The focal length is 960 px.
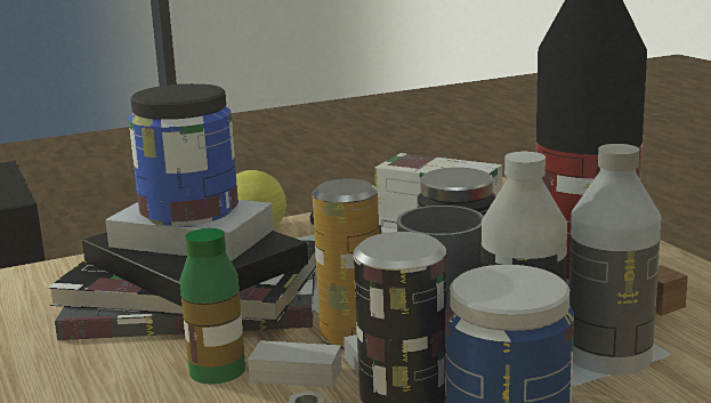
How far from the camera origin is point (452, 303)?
2.153 ft

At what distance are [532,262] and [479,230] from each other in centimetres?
8.3

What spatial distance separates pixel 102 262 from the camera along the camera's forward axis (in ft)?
2.92

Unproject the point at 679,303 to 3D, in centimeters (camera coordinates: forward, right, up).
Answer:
(84.4, 28.7, -9.0)

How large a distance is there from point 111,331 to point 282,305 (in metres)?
0.15

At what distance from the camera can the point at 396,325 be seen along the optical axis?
2.189 ft

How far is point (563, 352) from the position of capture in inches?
25.32

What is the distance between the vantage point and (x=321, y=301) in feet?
2.62

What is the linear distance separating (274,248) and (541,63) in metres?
0.29

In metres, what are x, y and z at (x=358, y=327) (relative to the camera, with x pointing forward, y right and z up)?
(0.691, 0.003, -0.090)

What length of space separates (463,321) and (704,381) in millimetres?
215

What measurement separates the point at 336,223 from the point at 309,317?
0.12 metres

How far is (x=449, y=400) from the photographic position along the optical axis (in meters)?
0.68

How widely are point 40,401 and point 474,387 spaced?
0.33 metres

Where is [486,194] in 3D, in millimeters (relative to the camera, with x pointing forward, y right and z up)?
(886, 121, 6)

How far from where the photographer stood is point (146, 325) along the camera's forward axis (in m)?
0.84

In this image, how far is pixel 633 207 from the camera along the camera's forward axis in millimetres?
707

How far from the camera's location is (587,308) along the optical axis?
0.73 meters
